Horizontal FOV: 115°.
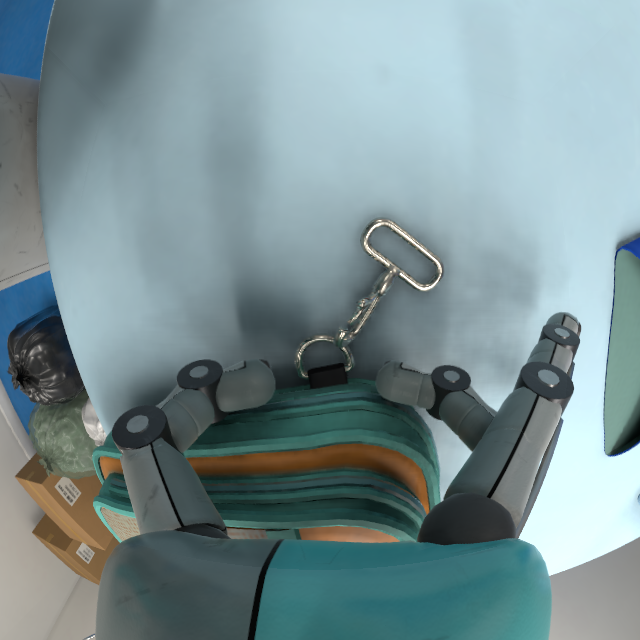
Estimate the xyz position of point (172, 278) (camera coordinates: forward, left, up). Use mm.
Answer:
(124, 62, 17)

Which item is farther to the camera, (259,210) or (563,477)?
(563,477)

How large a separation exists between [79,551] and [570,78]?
247.0cm

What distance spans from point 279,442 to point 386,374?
0.04 m

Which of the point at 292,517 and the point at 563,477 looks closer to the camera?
the point at 292,517

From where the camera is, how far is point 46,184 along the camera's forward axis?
110 mm

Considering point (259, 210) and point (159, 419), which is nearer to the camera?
point (159, 419)

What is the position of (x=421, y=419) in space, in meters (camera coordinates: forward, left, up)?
(0.113, -0.039, -0.038)

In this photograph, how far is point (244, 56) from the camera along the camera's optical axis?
8.8cm

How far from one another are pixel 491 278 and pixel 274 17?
13.3cm

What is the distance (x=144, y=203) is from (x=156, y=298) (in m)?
0.04

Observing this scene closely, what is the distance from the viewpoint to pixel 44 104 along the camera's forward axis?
0.09 m

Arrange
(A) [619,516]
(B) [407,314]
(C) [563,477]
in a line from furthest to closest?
(A) [619,516] > (C) [563,477] > (B) [407,314]

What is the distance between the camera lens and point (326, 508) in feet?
0.28

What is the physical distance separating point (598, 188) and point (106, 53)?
22.7 cm

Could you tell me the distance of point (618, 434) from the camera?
0.446 ft

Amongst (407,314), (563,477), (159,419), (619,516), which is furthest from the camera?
(619,516)

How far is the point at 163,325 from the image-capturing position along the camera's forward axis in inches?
5.21

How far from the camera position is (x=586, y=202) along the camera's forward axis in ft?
0.31

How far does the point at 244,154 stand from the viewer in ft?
0.34

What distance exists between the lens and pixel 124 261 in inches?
4.82

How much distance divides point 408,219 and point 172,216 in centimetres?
9.1

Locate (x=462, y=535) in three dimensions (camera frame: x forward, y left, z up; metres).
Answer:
(0.034, -0.020, -0.030)
